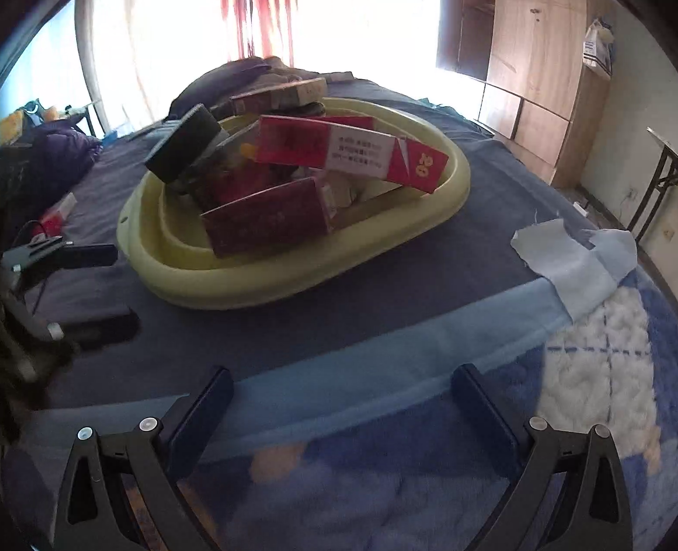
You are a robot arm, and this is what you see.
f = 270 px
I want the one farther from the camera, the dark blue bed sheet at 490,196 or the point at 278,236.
The more distant is the dark blue bed sheet at 490,196.
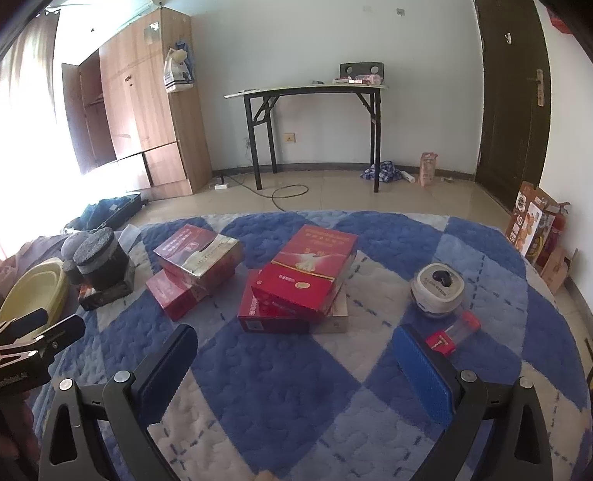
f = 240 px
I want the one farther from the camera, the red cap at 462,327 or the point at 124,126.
The more distant is the point at 124,126.
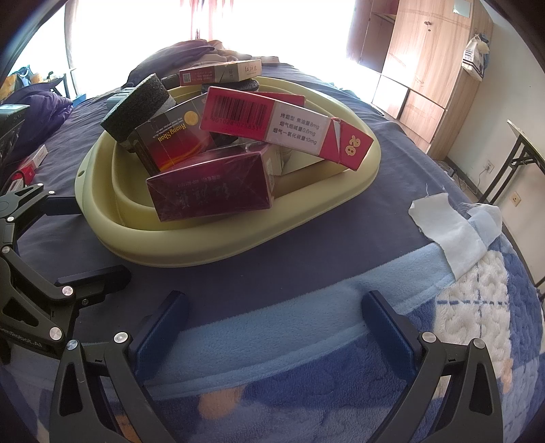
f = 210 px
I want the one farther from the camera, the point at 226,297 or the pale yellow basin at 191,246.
The more distant is the point at 226,297.
